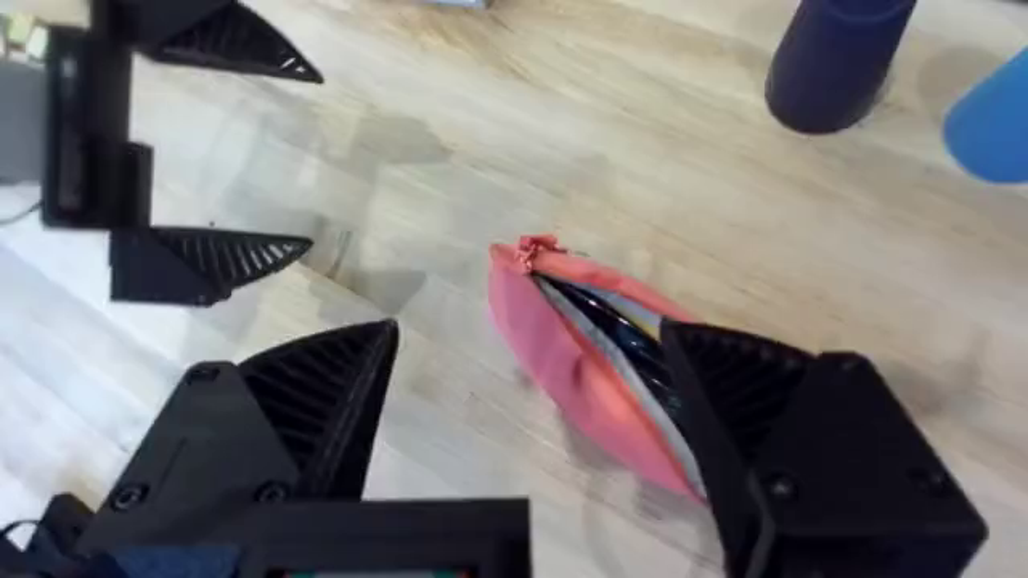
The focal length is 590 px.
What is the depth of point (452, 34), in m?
0.529
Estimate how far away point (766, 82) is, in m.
0.437
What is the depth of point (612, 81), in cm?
48.1
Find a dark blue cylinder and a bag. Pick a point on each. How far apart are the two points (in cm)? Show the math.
Dark blue cylinder: at (837, 48), depth ≈ 34.5 cm
Bag: at (575, 313), depth ≈ 37.0 cm
Offset across the image ≈ 21.9 cm
Depth offset = 37.0 − 34.5 = 2.5 cm
Distance = √(offset across the image² + depth offset²) = √(21.9² + 2.5²) = 22.0 cm
